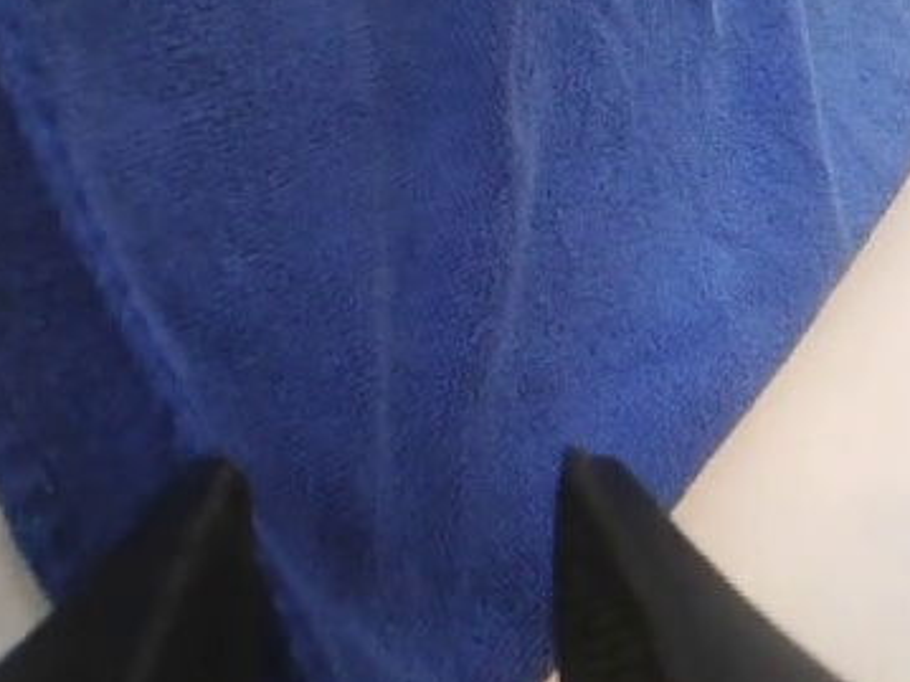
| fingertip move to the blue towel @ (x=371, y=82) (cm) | left by 0.4, then up by 2.9, then forward by 6.5 |
